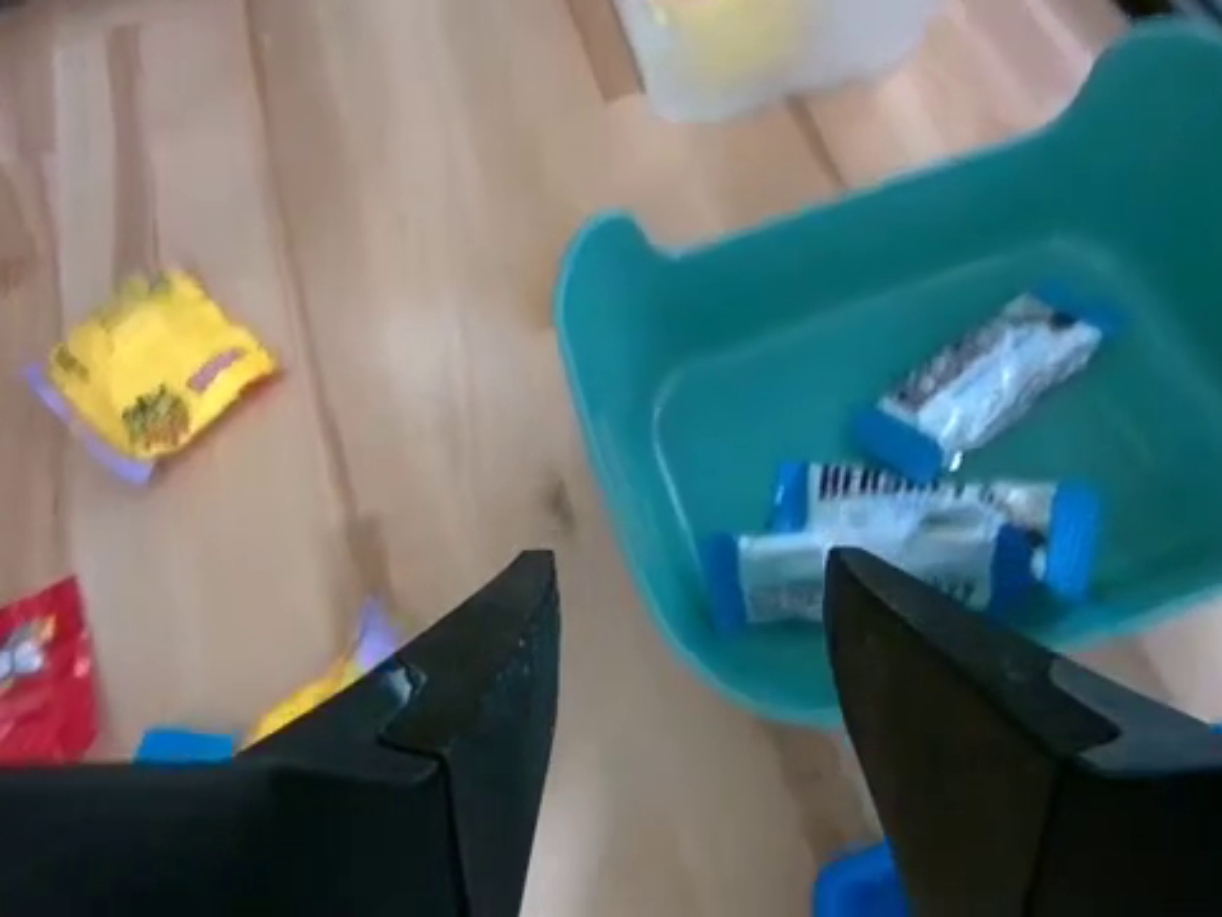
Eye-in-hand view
<question>With the gripper fingers opening to 3 cm, is the yellow candy at pixel column 156, row 365 too wide to fit between them? Return a boolean.</question>
<answer>true</answer>
<question>Toward which side of the image, left or right, must the yellow candy at pixel column 156, row 365 move to be horizontally centred?</question>
<answer>right</answer>
